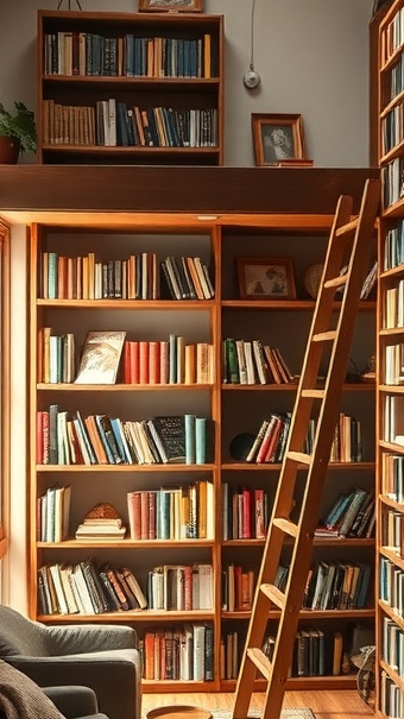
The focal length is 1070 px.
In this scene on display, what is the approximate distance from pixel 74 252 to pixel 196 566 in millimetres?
1795

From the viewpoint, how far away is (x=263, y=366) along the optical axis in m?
5.54

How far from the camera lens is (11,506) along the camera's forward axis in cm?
566

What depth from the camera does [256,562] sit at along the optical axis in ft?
19.0

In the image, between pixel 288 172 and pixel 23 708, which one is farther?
pixel 288 172

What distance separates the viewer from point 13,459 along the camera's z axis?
5.67 m

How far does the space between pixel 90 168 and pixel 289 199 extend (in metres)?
0.94

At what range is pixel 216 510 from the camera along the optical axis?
17.9 ft

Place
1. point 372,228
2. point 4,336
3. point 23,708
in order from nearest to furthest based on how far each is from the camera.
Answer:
point 23,708, point 372,228, point 4,336

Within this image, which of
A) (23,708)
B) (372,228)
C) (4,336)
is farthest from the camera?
(4,336)

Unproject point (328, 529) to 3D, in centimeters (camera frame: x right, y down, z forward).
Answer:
(66, 88, 552)

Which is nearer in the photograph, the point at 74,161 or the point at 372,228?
the point at 372,228

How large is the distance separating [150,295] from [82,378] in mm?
556

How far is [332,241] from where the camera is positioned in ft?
16.2

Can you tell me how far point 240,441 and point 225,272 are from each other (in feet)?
3.01

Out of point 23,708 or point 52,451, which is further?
point 52,451

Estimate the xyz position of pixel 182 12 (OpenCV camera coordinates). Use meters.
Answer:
(-0.10, -1.83, 5.67)

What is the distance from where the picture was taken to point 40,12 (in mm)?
5380

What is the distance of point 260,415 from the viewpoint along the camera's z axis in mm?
5844

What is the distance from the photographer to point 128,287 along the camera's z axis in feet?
18.1

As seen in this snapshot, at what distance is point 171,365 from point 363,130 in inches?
65.3

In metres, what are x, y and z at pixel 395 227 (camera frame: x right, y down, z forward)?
(0.91, -0.62, 5.04)

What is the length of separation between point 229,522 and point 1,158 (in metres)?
2.15
